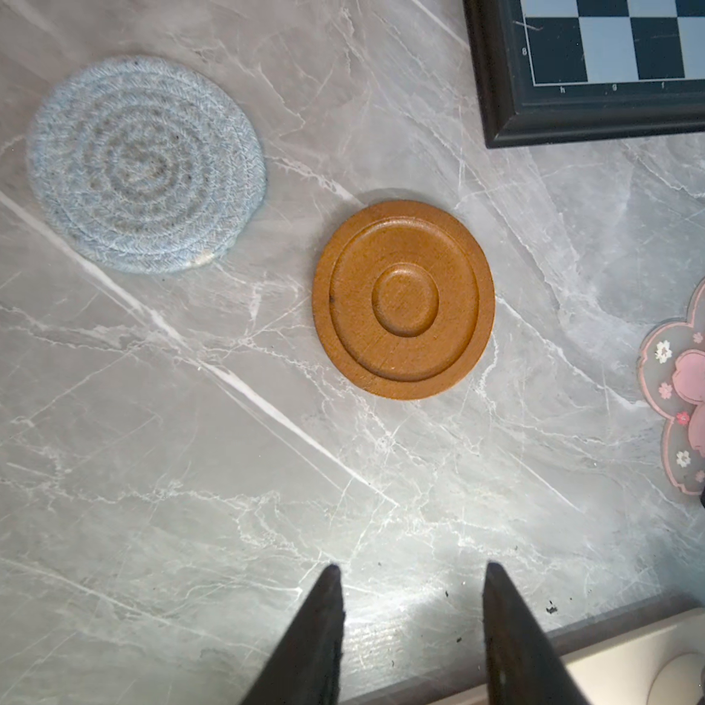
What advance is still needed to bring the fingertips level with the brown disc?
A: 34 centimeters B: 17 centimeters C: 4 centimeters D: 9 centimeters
B
